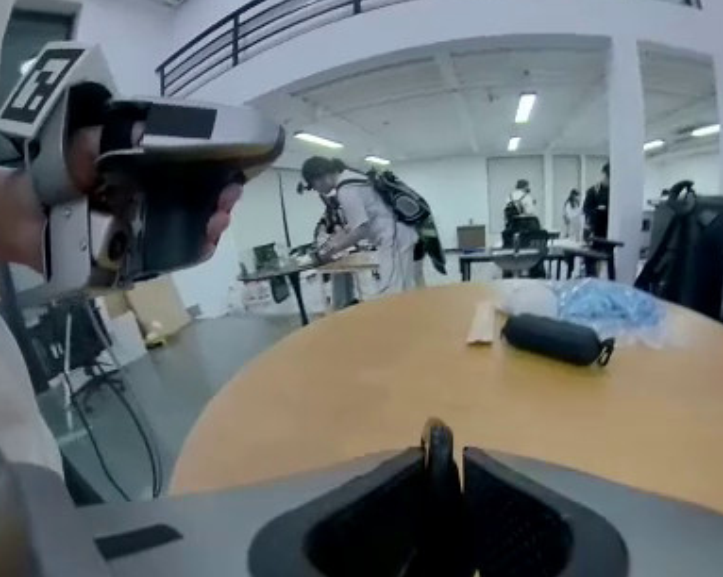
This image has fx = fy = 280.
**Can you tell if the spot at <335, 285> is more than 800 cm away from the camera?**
no

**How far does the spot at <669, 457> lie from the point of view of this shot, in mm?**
141 mm

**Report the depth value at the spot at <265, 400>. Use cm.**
44 cm

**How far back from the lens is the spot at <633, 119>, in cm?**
129 cm

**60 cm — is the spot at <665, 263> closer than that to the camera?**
no

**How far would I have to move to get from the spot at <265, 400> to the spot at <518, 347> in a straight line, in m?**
0.41 m

